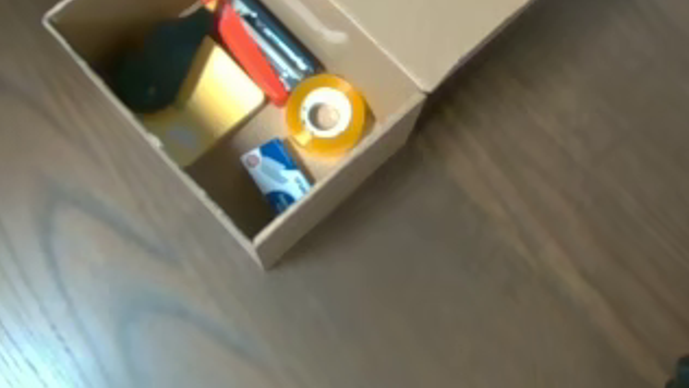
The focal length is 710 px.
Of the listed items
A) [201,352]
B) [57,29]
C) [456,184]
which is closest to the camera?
[57,29]

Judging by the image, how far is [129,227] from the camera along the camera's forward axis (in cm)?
48.3

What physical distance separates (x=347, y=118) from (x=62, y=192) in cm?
20.6

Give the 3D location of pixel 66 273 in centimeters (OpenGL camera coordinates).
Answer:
(-18.9, -5.4, -47.4)

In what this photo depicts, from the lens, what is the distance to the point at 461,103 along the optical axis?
20.33 inches

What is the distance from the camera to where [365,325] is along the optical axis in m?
0.48

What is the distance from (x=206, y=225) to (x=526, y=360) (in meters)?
0.23

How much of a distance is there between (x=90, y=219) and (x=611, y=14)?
413 millimetres

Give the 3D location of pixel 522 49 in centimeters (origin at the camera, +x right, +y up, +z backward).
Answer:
(13.2, 10.9, -52.9)

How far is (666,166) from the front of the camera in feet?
1.68

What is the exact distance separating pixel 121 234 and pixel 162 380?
0.334ft

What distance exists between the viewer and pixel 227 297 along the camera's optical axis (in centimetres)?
47.7

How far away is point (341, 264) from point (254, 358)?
0.277 feet

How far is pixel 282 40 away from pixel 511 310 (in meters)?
0.24

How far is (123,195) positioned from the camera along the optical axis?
48.8 cm

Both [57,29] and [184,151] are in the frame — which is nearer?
[57,29]

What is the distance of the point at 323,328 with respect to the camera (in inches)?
18.69

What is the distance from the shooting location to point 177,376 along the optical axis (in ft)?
1.52

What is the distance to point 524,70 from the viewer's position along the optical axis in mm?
525

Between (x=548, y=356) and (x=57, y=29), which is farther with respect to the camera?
(x=548, y=356)

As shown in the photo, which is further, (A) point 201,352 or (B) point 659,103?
(B) point 659,103

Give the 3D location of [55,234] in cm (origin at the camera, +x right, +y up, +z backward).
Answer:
(-19.9, -2.8, -48.0)

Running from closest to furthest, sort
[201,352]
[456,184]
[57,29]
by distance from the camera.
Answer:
[57,29] → [201,352] → [456,184]
